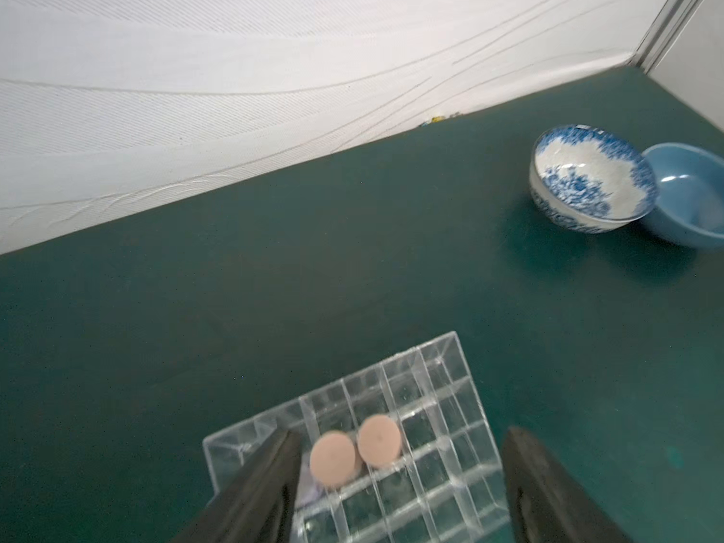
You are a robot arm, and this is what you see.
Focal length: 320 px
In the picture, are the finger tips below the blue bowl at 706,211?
Yep.
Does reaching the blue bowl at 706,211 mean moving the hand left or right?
In the photo, the blue bowl at 706,211 is found to the right of the gripper.
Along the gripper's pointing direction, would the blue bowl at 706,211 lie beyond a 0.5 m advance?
nope
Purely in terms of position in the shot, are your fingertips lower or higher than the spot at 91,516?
The fingertips are higher in the shot.
